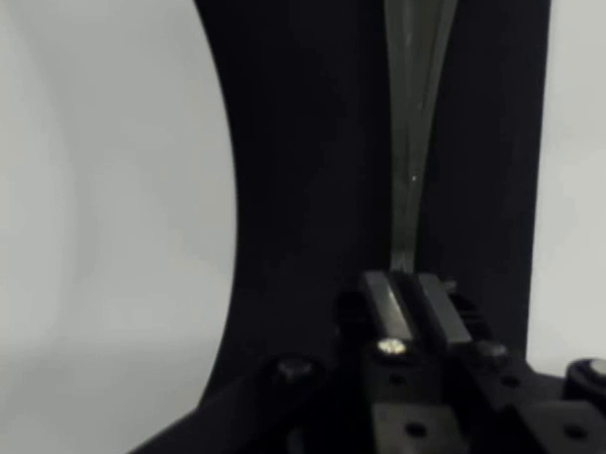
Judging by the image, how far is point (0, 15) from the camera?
0.145m

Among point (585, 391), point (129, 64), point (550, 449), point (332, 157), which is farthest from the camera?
point (332, 157)

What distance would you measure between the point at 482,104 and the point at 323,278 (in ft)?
0.186

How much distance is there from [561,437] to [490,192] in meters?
0.080

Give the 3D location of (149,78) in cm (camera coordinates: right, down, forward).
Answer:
(-3.3, -3.2, 14.3)

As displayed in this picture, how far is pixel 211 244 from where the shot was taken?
155 mm

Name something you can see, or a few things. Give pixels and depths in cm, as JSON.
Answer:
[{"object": "fork", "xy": [416, 57], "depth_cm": 15.2}]

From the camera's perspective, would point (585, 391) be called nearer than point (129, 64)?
Yes

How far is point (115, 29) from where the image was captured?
13.9 centimetres

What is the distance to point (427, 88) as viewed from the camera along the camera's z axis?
0.154 m

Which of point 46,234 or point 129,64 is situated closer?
point 129,64

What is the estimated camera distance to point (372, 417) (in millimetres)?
98

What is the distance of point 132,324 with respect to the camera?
16.5 centimetres

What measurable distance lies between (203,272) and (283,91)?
0.046m

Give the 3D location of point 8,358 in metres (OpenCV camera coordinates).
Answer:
(-0.079, 0.035, 0.178)

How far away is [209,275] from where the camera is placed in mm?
158

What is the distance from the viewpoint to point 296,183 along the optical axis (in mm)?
165

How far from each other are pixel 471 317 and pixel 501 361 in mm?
21
